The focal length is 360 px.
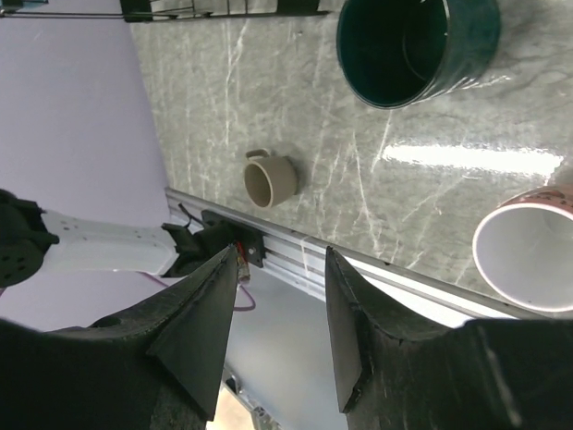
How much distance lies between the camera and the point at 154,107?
2.581 ft

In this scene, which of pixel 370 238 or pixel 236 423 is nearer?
pixel 370 238

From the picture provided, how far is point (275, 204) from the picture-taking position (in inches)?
18.55

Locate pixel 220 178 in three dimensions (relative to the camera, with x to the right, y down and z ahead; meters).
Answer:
(-0.119, -0.065, 0.660)

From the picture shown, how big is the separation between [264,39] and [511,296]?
39.0cm

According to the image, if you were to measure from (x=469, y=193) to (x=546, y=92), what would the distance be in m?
0.096

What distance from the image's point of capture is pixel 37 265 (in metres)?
0.390

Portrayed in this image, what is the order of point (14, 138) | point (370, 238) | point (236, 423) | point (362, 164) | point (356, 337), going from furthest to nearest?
point (236, 423) → point (14, 138) → point (370, 238) → point (362, 164) → point (356, 337)

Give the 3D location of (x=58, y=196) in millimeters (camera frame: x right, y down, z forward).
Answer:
(-469, -38, 747)

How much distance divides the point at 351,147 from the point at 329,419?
0.493 m

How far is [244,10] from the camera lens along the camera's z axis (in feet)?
1.492

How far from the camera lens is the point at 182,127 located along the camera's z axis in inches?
27.98

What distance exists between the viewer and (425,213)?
355 millimetres

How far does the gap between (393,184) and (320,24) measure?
18.5 cm

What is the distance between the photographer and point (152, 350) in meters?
0.063

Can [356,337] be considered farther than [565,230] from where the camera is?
No

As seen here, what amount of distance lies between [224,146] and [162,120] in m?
0.247

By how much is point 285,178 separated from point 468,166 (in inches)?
8.79

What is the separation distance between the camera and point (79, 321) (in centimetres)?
82.6

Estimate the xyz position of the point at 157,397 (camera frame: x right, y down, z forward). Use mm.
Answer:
(-24, 33, 67)

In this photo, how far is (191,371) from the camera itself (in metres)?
0.086

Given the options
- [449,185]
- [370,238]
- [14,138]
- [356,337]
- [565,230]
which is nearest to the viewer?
[356,337]

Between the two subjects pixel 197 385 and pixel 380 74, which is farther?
pixel 380 74
